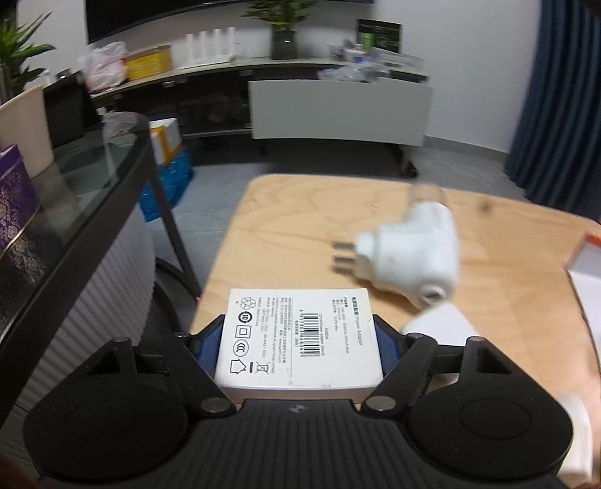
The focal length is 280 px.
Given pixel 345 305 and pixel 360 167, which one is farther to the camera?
pixel 360 167

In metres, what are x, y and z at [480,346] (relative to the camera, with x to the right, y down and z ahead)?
(0.064, 0.031, 0.080)

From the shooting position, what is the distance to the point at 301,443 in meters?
0.048

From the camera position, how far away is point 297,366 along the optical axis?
0.372 feet

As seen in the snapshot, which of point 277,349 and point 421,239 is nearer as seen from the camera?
point 277,349

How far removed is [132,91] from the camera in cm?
83.7

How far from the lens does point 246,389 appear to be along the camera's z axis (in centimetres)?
10.6

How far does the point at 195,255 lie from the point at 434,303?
2.323 feet

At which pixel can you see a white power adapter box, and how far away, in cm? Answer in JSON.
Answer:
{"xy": [299, 339], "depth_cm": 12.4}

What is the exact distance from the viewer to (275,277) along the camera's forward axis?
0.667 feet

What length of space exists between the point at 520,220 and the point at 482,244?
10.3 centimetres

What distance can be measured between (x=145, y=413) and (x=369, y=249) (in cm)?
15.7

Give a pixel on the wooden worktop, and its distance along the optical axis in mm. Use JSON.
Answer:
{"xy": [301, 226], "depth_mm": 246}

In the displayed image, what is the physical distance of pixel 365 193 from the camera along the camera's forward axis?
28.5cm

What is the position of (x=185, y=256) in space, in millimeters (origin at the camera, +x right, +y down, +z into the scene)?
(-218, -1, 505)

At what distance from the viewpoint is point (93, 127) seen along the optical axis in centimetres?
32.6

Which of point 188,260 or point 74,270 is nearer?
point 74,270

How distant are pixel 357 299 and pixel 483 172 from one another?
59.79 inches

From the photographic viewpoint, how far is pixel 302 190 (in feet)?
0.948
